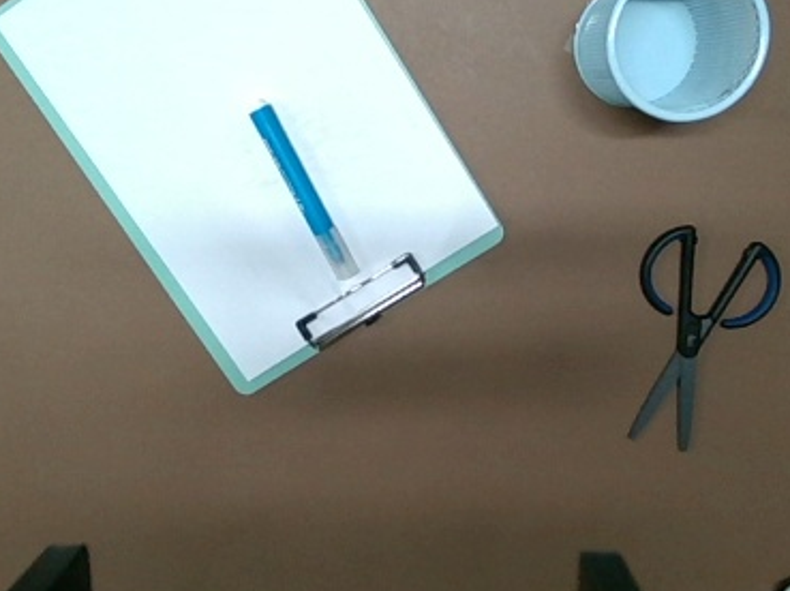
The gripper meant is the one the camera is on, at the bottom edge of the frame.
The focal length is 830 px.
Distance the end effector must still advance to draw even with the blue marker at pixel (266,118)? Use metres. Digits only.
0.392
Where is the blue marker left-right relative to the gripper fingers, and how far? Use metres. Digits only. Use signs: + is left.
0.070
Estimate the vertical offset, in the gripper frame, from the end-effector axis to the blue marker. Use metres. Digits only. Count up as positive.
0.114
